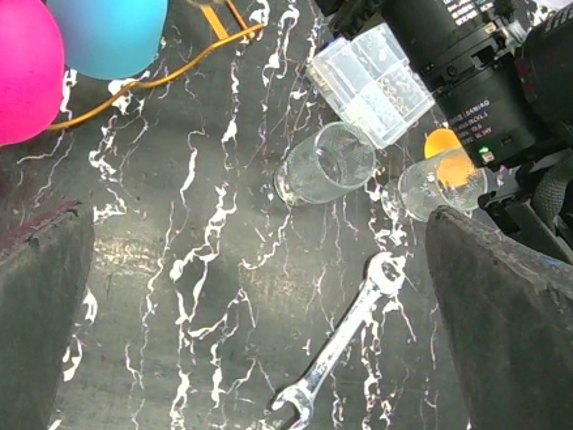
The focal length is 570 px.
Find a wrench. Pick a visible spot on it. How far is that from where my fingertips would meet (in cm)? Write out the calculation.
Where the fingertips would meet: at (257, 216), depth ≈ 14.9 cm
Wrench: at (381, 281), depth ≈ 64.4 cm
Forward = object depth - fingertip depth = 64.4 - 14.9 = 49.5 cm
Right of the fingertips ≈ 13.4 cm
Down from the fingertips ≈ 13.3 cm
Distance = sqrt(forward^2 + right^2 + down^2) = sqrt(49.5^2 + 13.4^2 + 13.3^2) = 53.0 cm
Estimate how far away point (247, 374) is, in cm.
56.1
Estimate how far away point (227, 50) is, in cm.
66.2
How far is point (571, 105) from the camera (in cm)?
25.4
